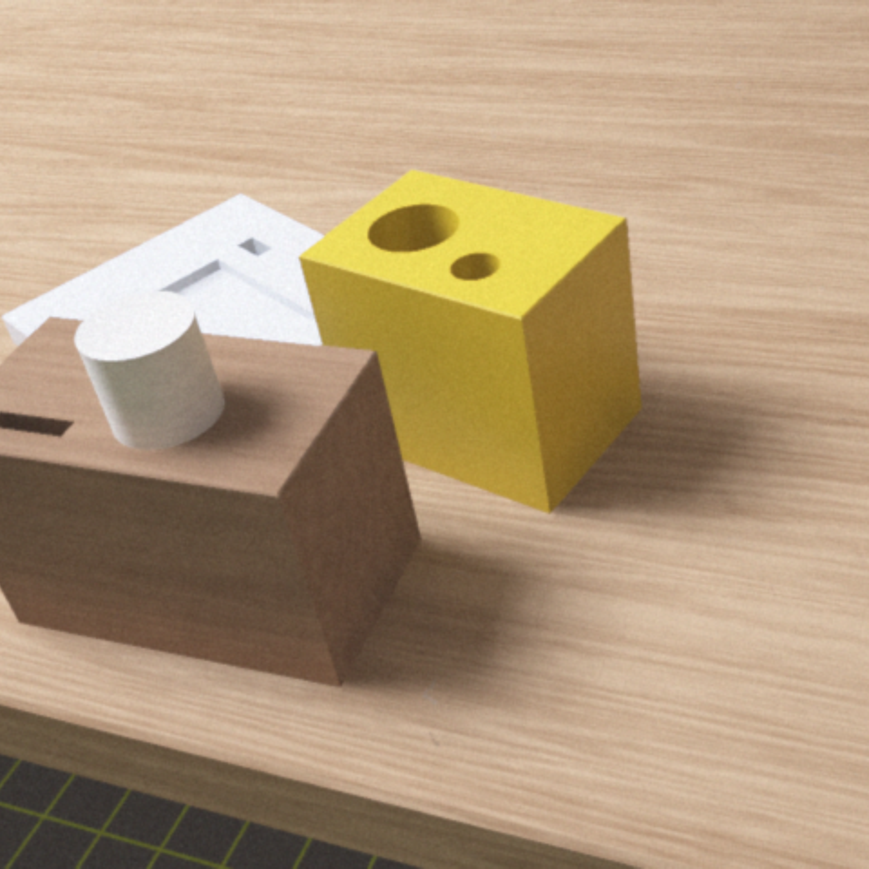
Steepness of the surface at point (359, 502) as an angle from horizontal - 90 deg
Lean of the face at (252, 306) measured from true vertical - 90 deg
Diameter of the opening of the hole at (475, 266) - 1.4 cm
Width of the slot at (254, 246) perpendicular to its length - 0.7 cm
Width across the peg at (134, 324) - 2.8 cm
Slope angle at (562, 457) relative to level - 90 deg
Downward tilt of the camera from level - 39 deg
